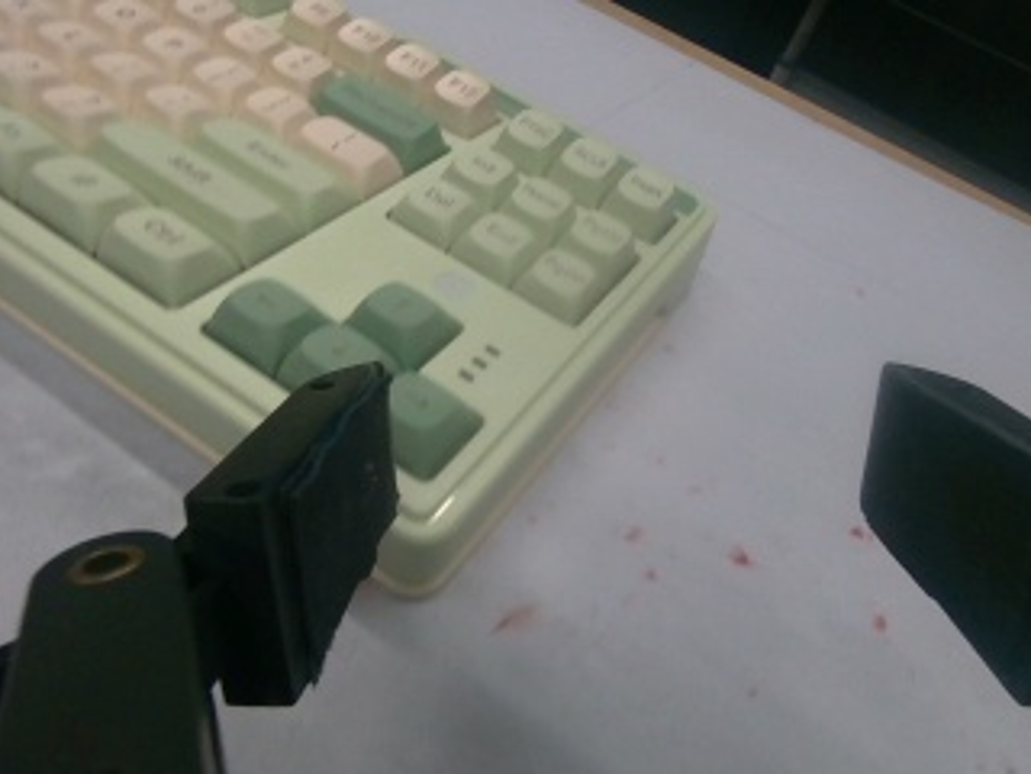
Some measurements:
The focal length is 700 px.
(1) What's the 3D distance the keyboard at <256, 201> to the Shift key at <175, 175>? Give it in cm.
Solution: 1.9 cm
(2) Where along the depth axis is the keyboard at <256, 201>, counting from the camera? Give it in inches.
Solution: 6.2 in
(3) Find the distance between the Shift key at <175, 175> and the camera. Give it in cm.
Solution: 15.6 cm
